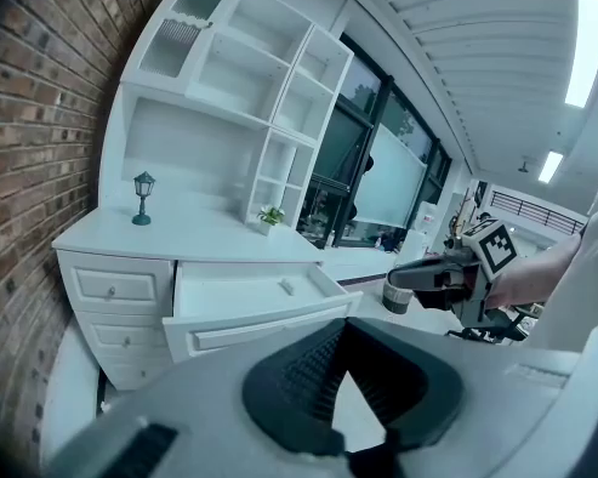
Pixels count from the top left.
What's the camera depth reading for the point at (472, 90), in millimeters? A rough figure will do. Leave out the unit. 1232
From where this photo was taken, how far away is the point at (228, 235), in millimeters? A rough figure will do. Leave out the unit. 781
i need the depth for the point at (279, 106)
In millimeters, please. A rough figure will do. Leave out the unit. 788
Depth order question: does the point at (261, 80) come after the point at (354, 284) going away from the camera? Return a boolean. false
